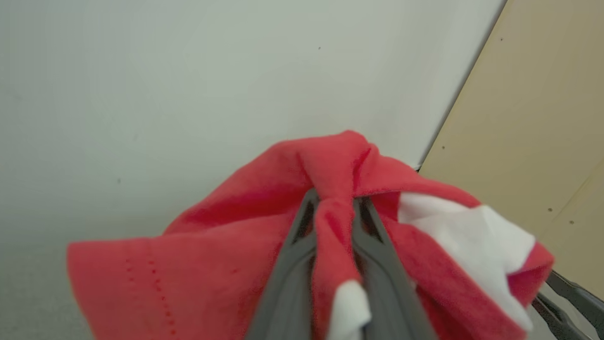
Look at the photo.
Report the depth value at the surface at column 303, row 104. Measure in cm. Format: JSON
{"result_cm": 68.1}

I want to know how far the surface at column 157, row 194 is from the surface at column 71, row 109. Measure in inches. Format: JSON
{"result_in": 8.5}

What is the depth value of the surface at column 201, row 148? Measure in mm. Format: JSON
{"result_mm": 610}

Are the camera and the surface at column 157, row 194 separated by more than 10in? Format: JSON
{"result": true}

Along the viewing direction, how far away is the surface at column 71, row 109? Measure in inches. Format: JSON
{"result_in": 17.7}

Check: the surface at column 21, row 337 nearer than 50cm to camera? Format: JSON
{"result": true}

